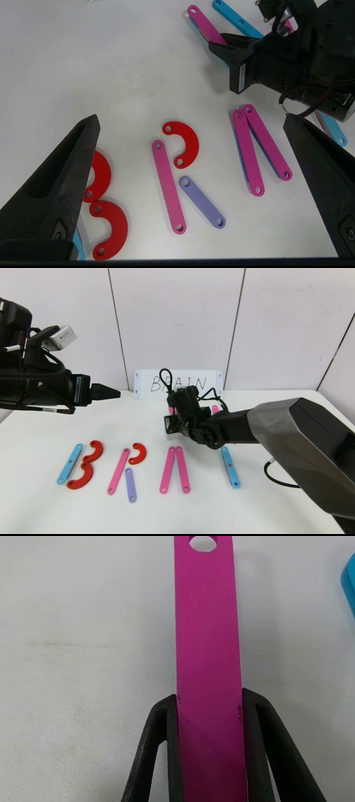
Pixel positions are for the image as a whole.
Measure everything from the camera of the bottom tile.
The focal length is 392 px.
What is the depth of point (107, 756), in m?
0.135
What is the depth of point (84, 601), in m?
0.151
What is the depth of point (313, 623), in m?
0.143
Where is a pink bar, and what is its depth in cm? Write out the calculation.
Position in the image: (208, 659)
Edge pixels: (176, 709), (241, 705)
Size in pixels = sqrt((241 - 176)^2 + (709 - 705)^2) = 65 px
True size: about 2.0 cm
Depth = focal length * true size / size in pixels = 392 * 2.0 / 65 = 12.1 cm
